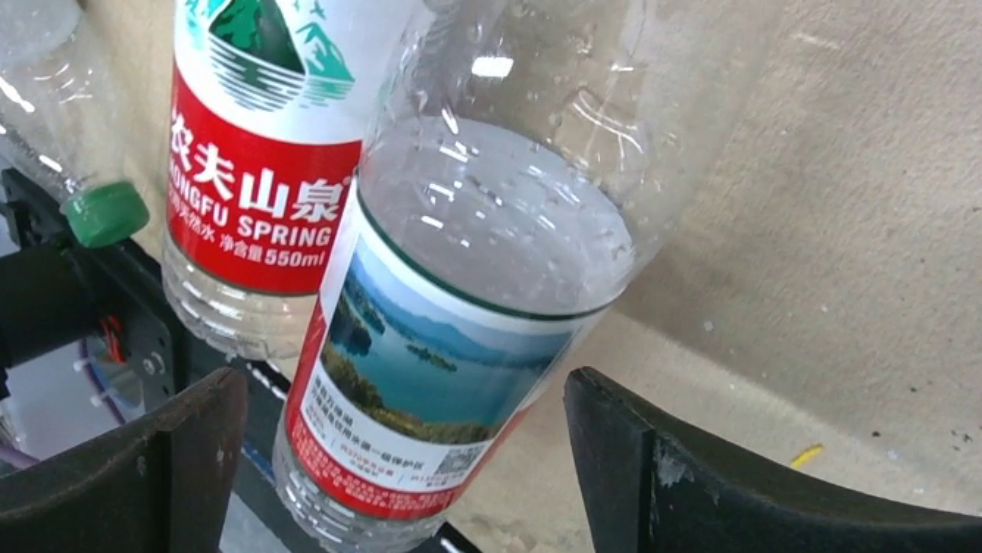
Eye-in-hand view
hmm, the bottle at 488,261... left of my hand or right?
=> right
From the tips of the fingers, how far forward along the approach axis is the green cap at 108,212?
=> roughly 12.1 centimetres
Is the green cap at 108,212 positioned to the left or right of the gripper in this frame?
=> left
